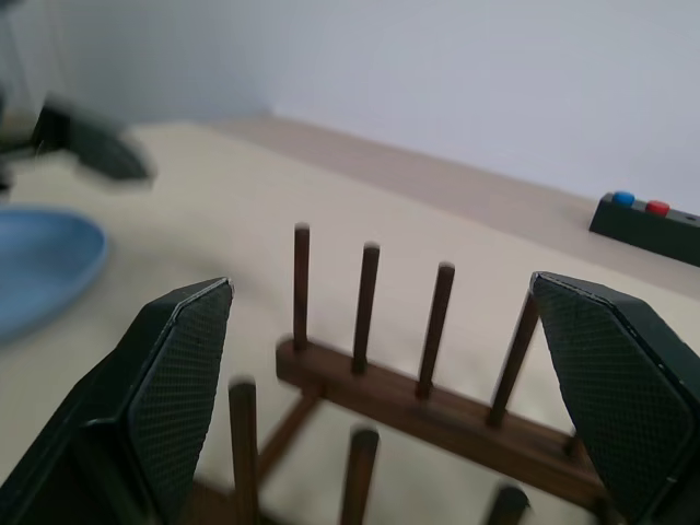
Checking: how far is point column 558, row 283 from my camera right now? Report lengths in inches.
3.6 inches
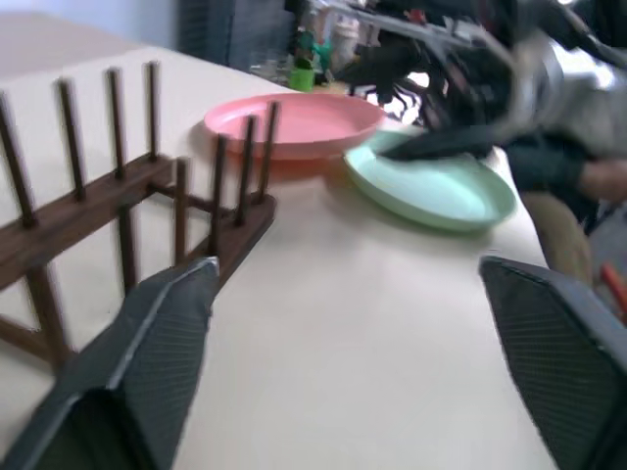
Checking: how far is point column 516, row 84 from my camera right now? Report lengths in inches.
9.6 inches
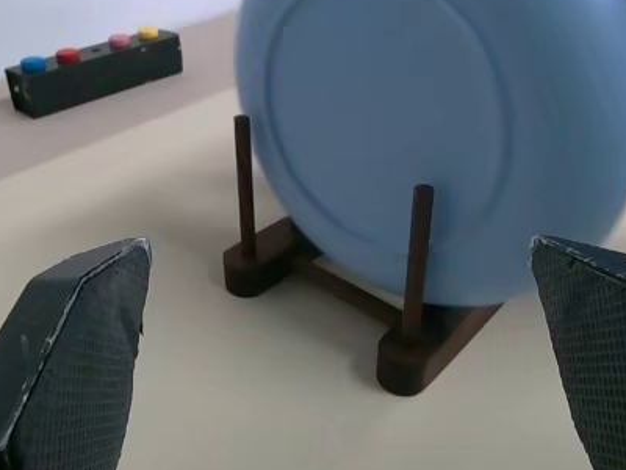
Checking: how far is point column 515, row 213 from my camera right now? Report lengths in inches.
8.9 inches
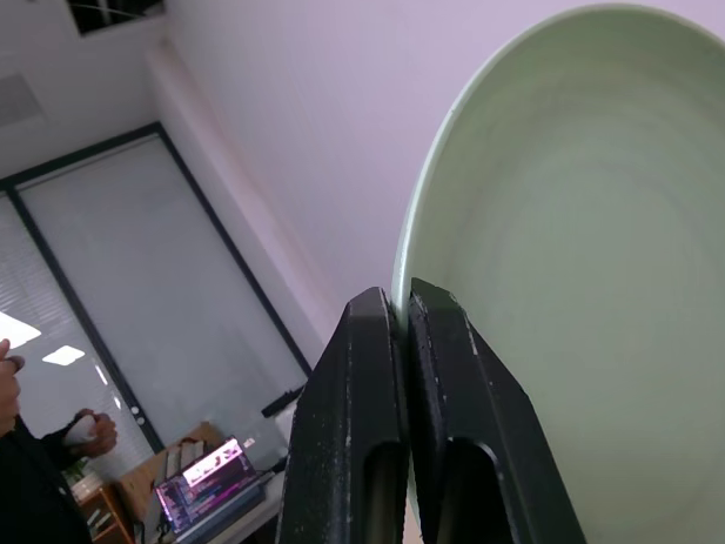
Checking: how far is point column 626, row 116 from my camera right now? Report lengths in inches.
5.7 inches
